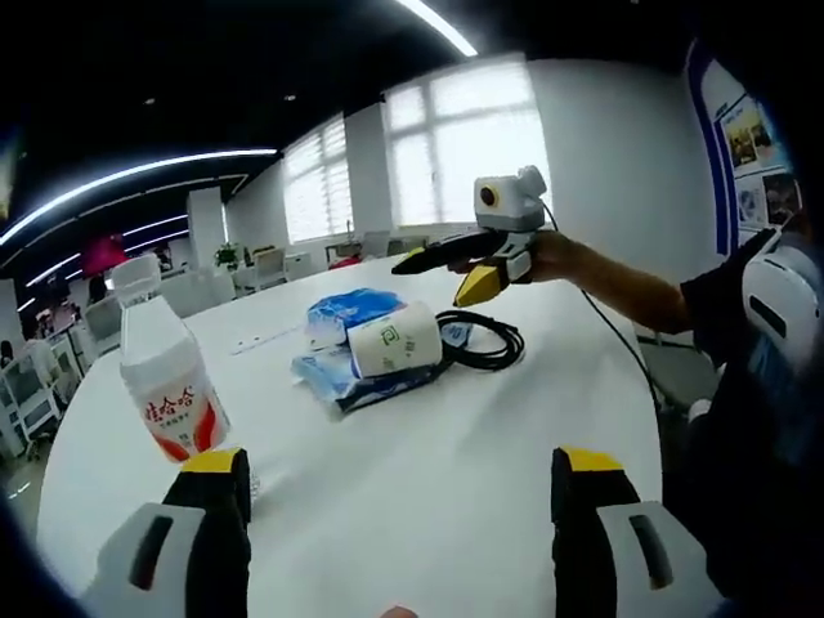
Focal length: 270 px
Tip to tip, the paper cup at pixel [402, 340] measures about 9cm.
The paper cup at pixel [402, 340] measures 6cm across.
